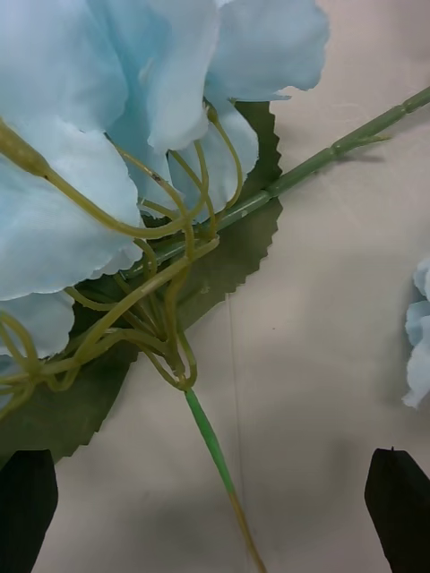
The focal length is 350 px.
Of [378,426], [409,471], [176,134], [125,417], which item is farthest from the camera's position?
[378,426]

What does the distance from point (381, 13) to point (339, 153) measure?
0.211 feet

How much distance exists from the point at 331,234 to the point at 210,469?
0.111 metres

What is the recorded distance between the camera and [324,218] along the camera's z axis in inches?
5.82

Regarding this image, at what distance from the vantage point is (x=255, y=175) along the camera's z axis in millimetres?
136

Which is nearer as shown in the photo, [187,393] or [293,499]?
[187,393]

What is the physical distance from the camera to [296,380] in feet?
0.491

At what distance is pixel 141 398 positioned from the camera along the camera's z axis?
0.451ft

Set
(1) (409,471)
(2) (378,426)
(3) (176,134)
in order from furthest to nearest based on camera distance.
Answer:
(2) (378,426) → (1) (409,471) → (3) (176,134)

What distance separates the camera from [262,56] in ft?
0.267

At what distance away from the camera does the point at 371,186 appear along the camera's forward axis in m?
0.151

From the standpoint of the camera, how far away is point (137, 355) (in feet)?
0.439

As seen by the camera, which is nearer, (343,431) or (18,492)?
(18,492)

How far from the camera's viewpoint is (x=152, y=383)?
13.8 cm

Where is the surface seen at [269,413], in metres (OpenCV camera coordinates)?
(0.024, 0.054, 0.148)

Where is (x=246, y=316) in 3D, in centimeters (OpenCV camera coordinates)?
(1.4, 1.2, 14.4)

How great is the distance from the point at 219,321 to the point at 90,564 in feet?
0.357

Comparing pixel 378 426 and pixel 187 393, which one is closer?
pixel 187 393

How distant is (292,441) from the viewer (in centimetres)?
15.1

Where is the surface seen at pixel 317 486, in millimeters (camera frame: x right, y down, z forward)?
(46, 89, 155)

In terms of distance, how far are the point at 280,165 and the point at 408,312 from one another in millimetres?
85

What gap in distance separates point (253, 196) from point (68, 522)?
14.6 centimetres

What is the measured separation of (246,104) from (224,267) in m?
0.062
